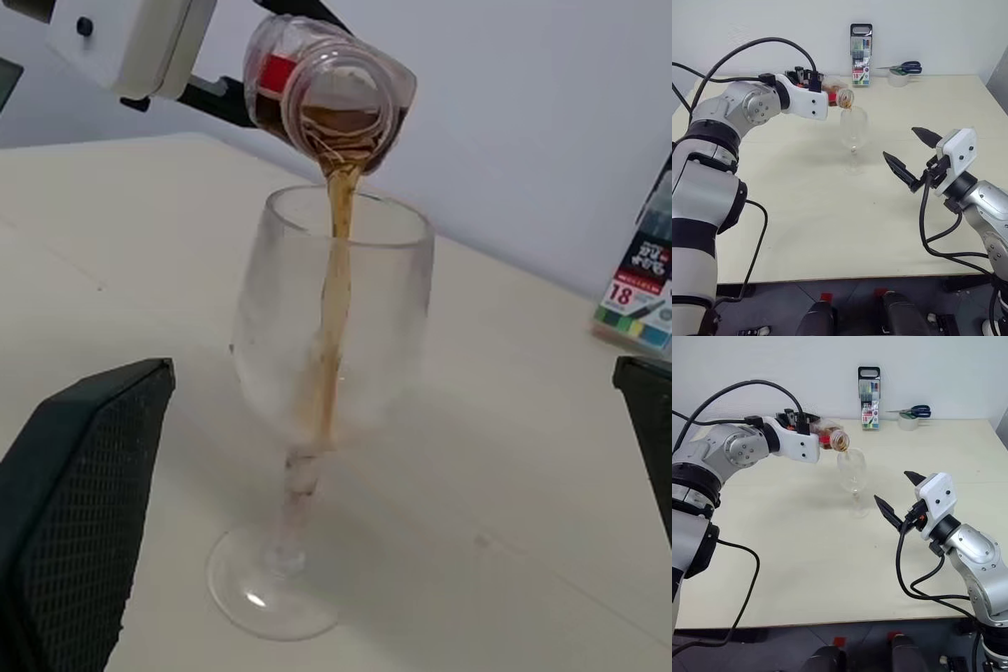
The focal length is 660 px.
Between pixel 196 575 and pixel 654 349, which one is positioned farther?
pixel 654 349

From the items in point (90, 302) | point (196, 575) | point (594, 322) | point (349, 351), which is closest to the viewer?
point (349, 351)

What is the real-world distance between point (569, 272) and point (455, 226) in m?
0.130

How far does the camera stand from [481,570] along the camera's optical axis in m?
0.319

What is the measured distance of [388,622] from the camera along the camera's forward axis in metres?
0.283

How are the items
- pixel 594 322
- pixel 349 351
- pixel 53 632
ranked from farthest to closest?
1. pixel 594 322
2. pixel 349 351
3. pixel 53 632

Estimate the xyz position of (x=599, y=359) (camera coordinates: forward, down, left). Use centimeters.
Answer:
(54.6, 2.0, -21.8)

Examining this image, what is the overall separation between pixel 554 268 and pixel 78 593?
0.661m

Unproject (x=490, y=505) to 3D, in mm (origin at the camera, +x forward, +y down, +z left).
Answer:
(361, 93, -84)

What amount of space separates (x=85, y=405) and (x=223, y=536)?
9.65 inches

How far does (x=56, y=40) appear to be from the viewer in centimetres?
19.1

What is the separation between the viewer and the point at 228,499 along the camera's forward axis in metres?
0.325

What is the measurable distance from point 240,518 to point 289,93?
7.87 inches

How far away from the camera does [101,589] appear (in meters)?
0.073

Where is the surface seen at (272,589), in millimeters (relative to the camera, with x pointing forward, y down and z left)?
(286, 110, 28)

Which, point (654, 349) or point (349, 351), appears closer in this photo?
point (349, 351)

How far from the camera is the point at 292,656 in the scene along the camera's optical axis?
26.1 cm

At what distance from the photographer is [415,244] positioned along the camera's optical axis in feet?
0.670

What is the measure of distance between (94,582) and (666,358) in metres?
0.589

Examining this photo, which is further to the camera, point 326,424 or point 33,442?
point 326,424

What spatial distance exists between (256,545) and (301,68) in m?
0.208

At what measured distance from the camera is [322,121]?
21.0 cm

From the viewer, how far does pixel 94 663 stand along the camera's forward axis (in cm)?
7.2
